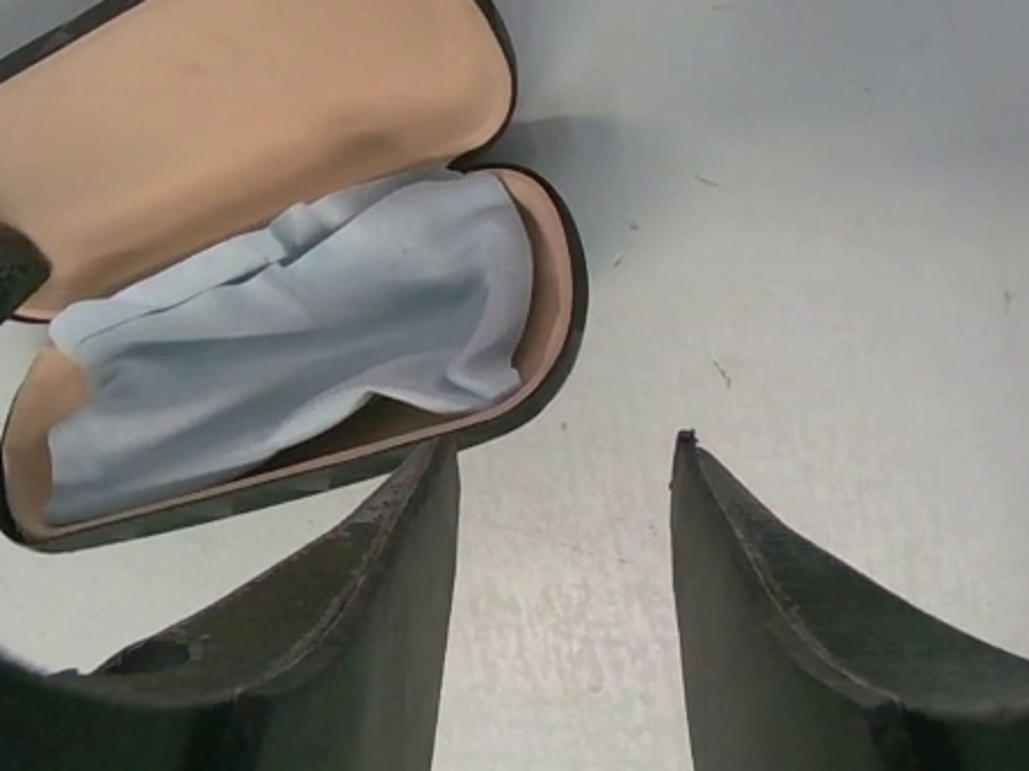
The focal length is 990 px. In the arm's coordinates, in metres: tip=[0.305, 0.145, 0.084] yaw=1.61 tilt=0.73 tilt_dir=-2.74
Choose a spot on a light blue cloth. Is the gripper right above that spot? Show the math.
Light blue cloth: at (359, 304)
Spot straight below the gripper: (664, 363)
Gap right in the picture ~ -0.064 m
Gap up in the picture ~ 0.013 m
Picture right, in the arm's axes = (cos(yaw), sin(yaw)) = (cos(1.61), sin(1.61)) = (-0.039, 0.999)
Picture up, in the arm's axes = (-sin(yaw), cos(yaw)) = (-0.999, -0.039)
Move = gap right * picture right + gap up * picture up = -0.064 * (-0.039, 0.999) + 0.013 * (-0.999, -0.039) = (-0.010, -0.064) m
New position = tip + move = (0.305, 0.145) + (-0.010, -0.064) = (0.295, 0.081) m
Length of the move = sqrt((-0.010)**2 + (-0.064)**2) = 0.065 m
Lined up (within 0.02 m)? 0.065 >= 0.02, so no
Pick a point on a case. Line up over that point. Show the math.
Case: at (290, 71)
Spot straight below the gripper: (664, 363)
Gap right in the picture ~ -0.074 m
Gap up in the picture ~ 0.063 m
Picture right, in the arm's axes = (cos(yaw), sin(yaw)) = (cos(1.61), sin(1.61)) = (-0.039, 0.999)
Picture up, in the arm's axes = (-sin(yaw), cos(yaw)) = (-0.999, -0.039)
Move = gap right * picture right + gap up * picture up = -0.074 * (-0.039, 0.999) + 0.063 * (-0.999, -0.039) = (-0.060, -0.076) m
New position = tip + move = (0.305, 0.145) + (-0.060, -0.076) = (0.245, 0.069) m
Length of the move = sqrt((-0.060)**2 + (-0.076)**2) = 0.097 m
Lined up before moving (within 0.02 m)? 0.097 >= 0.02, so no
